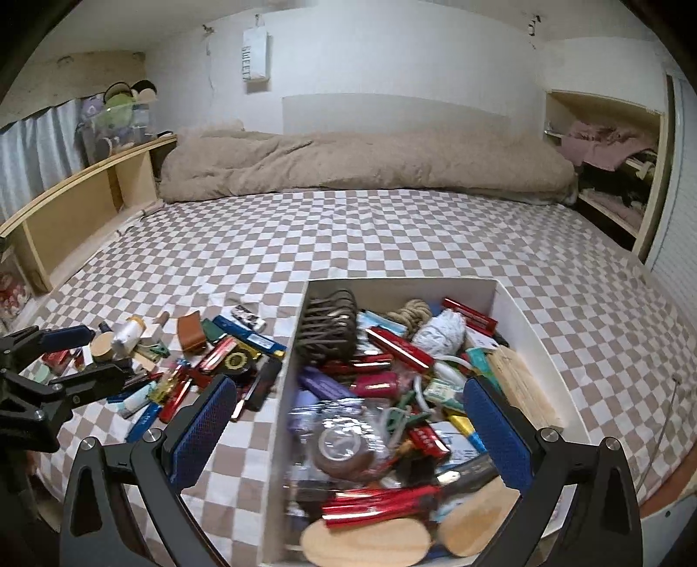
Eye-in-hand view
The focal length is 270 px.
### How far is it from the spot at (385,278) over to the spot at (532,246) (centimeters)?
Around 57.8 centimeters.

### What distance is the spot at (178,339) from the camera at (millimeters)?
Somewhere near 364 millimeters.

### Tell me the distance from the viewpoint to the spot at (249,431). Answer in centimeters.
28.1 centimeters from the camera.

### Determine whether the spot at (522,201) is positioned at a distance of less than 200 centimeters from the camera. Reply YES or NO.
YES

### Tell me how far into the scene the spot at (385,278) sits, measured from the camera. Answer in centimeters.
33.6 centimeters from the camera.

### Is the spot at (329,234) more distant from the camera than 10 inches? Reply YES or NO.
YES

